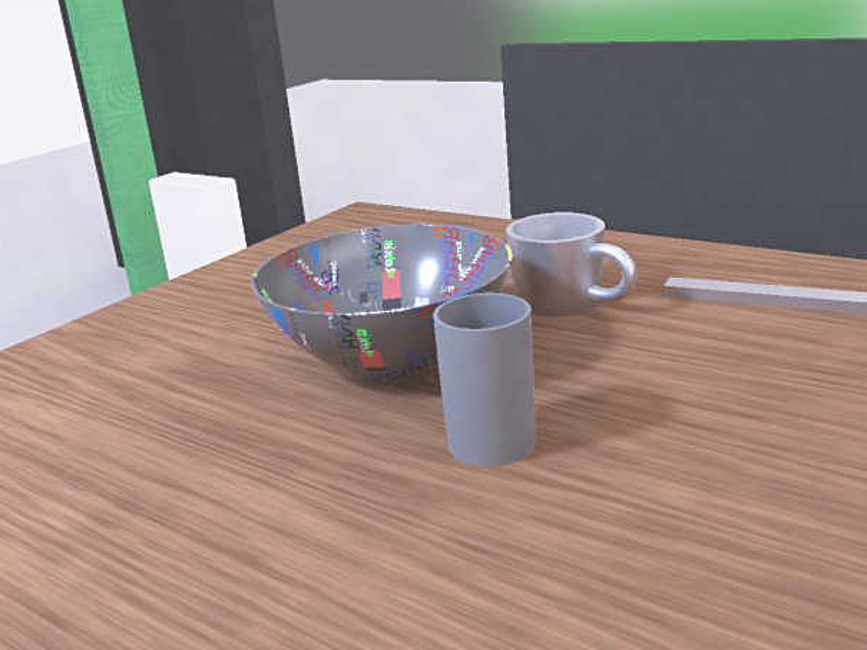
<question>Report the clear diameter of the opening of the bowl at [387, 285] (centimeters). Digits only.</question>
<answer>17</answer>
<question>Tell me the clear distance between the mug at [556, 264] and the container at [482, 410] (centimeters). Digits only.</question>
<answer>15</answer>
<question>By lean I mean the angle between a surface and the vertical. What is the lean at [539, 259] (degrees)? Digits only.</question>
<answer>4</answer>
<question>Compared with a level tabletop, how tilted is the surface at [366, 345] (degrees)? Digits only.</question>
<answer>59</answer>
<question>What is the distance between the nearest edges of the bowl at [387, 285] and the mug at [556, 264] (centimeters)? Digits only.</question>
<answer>3</answer>
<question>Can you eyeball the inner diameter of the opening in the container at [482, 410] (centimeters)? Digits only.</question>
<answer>5</answer>
